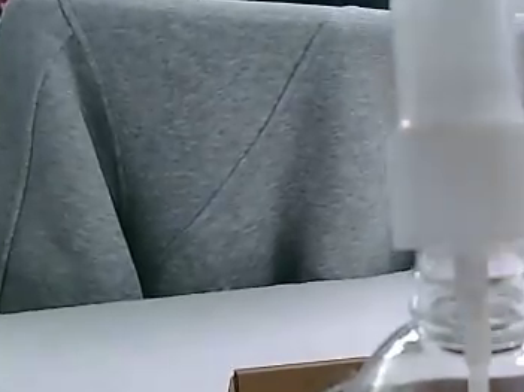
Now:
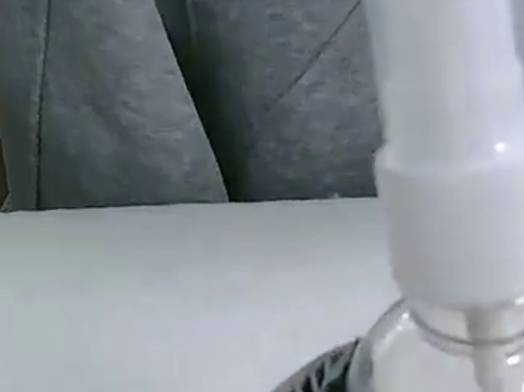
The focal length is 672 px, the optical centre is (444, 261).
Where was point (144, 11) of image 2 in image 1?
[94, 176]
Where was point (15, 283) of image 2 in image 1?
[3, 359]
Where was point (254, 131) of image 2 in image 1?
[169, 253]
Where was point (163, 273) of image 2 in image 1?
[110, 344]
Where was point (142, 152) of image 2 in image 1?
[85, 273]
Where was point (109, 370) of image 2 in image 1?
out of view
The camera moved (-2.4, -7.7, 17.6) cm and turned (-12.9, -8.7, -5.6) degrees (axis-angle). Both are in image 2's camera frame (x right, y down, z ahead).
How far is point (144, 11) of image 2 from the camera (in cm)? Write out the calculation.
In image 1: (94, 176)
Lens distortion: small
Without the rotation = (94, 176) rotated by (12.9, 8.7, 5.6) degrees = (216, -4)
Shift in x = 216 - 144 = 72 px
Pixels from centre = 216 - 444 = -228 px
Depth = (focal length · move right - pixels from centre · move ahead) / shift = (672 · (-2.4) - (-228) · 17.6) / 72 = (-1612.8 - (-4012.8)) / 72 = 2400 / 72 = 33.3 cm
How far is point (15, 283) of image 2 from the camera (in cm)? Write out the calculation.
In image 1: (3, 359)
Lens distortion: small
Without the rotation = (3, 359) rotated by (12.9, 8.7, 5.6) degrees = (137, 170)
Shift in x = 137 - 15 = 122 px
Pixels from centre = 137 - 444 = -307 px
Depth = (focal length · move right - pixels from centre · move ahead) / shift = (672 · (-2.4) - (-307) · 17.6) / 122 = (-1612.8 - (-5403.2)) / 122 = 3790.4 / 122 = 31.1 cm
